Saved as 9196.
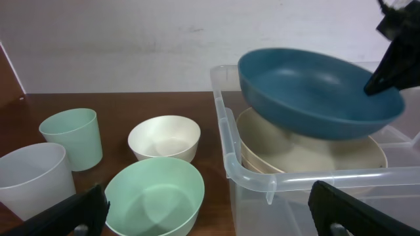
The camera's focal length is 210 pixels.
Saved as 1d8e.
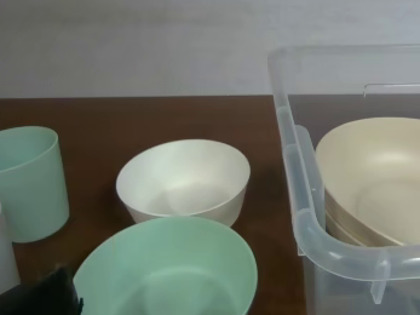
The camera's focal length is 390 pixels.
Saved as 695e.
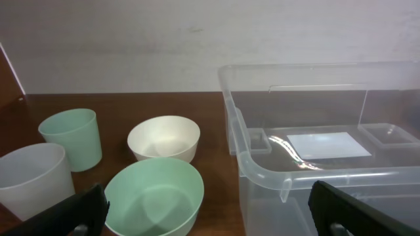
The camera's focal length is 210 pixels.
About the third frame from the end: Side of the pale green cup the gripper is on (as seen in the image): right
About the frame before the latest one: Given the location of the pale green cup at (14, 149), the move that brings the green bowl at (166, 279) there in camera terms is 15.1 centimeters left, 10.0 centimeters up and 4.7 centimeters forward.
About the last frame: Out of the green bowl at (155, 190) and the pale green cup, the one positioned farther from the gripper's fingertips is the pale green cup.
